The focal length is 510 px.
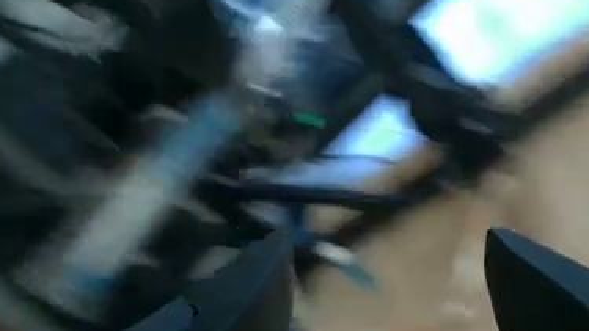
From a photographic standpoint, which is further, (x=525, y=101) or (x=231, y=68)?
(x=525, y=101)

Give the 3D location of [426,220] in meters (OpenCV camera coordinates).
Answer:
(0.206, 0.085, 0.774)

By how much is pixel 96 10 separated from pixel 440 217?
1.934 ft

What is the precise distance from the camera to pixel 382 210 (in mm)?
811

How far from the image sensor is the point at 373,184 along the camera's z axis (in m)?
0.961

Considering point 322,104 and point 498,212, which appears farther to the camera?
point 322,104

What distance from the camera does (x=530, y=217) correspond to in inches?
24.44

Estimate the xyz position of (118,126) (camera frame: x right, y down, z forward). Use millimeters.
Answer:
(-105, -24, 318)

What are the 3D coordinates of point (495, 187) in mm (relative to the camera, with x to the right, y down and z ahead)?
(290, 32, 704)

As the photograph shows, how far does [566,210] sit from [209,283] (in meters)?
0.611

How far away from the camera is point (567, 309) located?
7.0 cm

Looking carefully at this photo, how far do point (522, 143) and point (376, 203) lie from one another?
24.1 cm

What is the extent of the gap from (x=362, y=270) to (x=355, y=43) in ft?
1.093

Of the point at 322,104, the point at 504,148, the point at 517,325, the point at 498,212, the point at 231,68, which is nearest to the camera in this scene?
the point at 517,325

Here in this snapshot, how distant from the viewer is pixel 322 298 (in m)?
0.845

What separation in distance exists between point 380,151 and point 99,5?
2.580ft

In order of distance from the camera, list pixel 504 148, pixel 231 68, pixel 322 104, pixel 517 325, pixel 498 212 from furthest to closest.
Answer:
pixel 322 104, pixel 504 148, pixel 498 212, pixel 231 68, pixel 517 325

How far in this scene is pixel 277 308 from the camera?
0.292ft

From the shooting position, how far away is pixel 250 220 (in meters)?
0.852

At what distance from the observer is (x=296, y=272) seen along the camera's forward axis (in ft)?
2.985

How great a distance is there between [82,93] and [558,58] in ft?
2.408

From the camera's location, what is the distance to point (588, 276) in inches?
3.00
